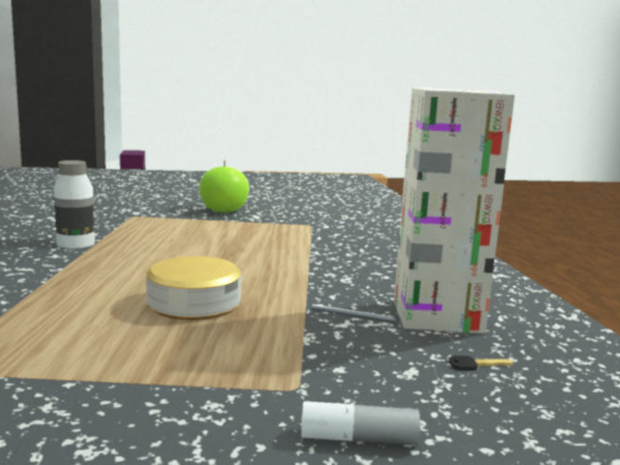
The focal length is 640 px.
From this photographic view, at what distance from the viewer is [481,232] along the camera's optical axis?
53.7cm

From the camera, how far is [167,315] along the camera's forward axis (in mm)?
559

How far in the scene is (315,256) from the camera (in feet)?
2.52

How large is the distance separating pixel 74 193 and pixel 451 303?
1.468 ft

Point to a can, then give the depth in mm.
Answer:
[193,287], 548 mm

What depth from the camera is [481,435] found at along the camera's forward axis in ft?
1.32

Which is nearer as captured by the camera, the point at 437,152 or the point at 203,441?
the point at 203,441

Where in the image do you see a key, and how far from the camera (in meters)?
[472, 363], 0.491 meters

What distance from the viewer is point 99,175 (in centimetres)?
122.5

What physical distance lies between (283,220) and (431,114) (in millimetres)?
452

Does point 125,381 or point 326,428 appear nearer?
point 326,428

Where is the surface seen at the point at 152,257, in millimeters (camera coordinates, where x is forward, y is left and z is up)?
(730, 178, -29)

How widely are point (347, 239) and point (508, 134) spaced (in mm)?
364

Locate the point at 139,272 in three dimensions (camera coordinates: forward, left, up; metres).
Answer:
(0.678, 0.179, -0.042)

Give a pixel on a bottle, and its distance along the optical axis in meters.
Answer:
[74,206], 0.743 meters

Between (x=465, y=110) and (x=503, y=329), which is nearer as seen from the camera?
(x=465, y=110)

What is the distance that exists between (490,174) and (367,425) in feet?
0.81

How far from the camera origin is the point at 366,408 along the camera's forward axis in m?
0.39

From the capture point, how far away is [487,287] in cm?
54.9

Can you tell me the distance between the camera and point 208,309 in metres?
0.56
